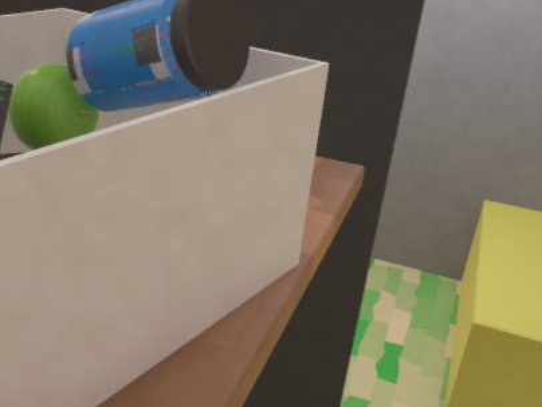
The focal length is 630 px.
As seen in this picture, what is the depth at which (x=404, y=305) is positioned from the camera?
1.94 meters

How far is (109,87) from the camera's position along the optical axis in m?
0.44

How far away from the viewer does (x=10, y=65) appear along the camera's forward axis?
0.57m

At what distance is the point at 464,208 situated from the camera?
6.621 ft

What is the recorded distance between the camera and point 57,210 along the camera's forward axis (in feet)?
0.94

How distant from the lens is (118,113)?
1.970 ft

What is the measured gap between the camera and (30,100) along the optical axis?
1.483 ft

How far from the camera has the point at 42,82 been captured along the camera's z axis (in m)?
0.46

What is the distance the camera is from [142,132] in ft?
1.05
